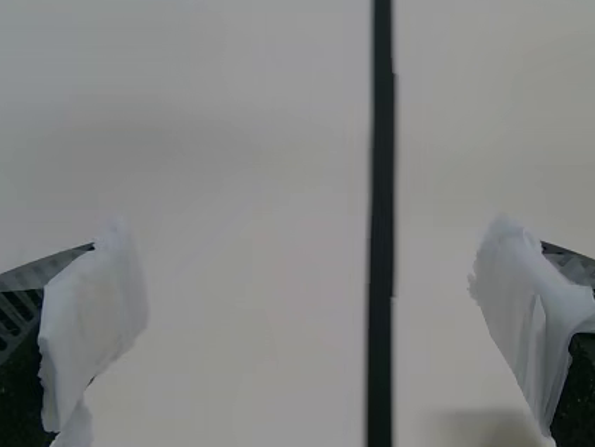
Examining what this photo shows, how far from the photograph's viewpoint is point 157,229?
0.39 meters

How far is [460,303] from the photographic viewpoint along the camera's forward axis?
37.6cm

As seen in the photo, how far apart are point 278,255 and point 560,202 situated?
0.710ft

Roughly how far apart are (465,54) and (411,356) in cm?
25.1

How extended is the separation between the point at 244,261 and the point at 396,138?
0.485 ft

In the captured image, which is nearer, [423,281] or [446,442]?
[446,442]

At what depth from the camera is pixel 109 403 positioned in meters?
0.35

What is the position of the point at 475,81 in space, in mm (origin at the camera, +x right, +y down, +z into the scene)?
(143, -114, 441)

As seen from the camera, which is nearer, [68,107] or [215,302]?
[215,302]

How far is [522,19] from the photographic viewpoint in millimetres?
465

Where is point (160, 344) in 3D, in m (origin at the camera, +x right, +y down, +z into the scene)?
(-0.088, 0.079, 0.361)

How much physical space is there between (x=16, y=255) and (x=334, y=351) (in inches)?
8.68

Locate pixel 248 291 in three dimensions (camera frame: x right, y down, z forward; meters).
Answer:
(-0.032, 0.046, 0.375)

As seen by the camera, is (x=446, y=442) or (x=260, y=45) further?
(x=260, y=45)

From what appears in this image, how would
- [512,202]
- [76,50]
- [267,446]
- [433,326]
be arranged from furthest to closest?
[76,50]
[512,202]
[433,326]
[267,446]

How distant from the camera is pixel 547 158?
419mm

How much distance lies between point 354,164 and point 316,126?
0.04 meters

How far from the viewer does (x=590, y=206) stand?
0.41 metres

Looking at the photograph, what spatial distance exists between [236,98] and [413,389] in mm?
249

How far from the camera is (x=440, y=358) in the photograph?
36.1cm

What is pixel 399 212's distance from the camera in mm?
399

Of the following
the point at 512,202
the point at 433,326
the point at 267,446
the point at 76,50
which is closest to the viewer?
the point at 267,446

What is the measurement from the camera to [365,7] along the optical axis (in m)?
0.46
